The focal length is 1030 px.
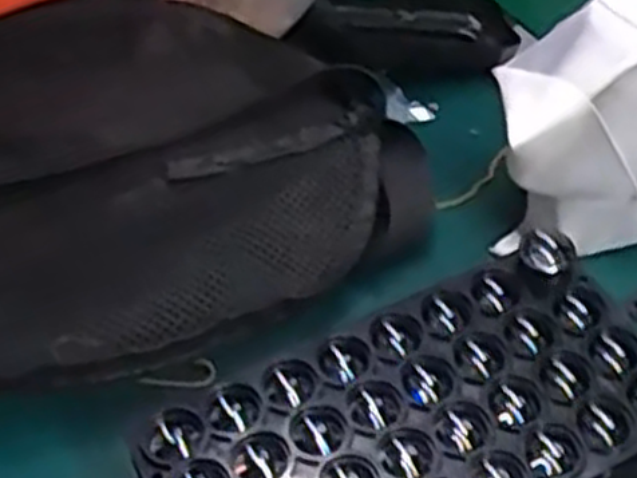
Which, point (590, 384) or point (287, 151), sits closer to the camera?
point (590, 384)

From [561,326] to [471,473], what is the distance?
0.258ft

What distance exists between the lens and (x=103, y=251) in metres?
0.477

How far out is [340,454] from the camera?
37.0 cm

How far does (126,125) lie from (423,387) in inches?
8.48

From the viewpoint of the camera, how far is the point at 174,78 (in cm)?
53.0

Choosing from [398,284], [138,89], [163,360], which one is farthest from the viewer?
[138,89]

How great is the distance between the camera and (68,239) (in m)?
0.481

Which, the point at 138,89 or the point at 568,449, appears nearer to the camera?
the point at 568,449

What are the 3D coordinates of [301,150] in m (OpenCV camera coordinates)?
(-0.008, -0.042, 0.494)

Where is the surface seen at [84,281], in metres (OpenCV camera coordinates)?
(-0.106, 0.020, 0.471)

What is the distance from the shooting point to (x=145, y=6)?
547 millimetres

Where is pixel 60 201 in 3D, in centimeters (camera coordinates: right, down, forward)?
(-12.2, -1.8, 49.2)

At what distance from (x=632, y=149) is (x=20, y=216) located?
0.281m

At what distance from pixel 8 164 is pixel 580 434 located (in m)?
0.296

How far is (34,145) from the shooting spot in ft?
1.638

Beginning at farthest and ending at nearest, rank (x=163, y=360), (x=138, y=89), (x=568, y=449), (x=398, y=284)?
(x=138, y=89) → (x=398, y=284) → (x=163, y=360) → (x=568, y=449)

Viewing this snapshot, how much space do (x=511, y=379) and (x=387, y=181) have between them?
14.0 centimetres

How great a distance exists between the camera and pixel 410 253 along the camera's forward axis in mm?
485

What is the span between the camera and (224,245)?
46.9 cm

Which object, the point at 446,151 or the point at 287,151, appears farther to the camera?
the point at 446,151

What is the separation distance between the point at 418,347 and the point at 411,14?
0.848 ft

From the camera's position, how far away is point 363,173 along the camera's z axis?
0.493 m
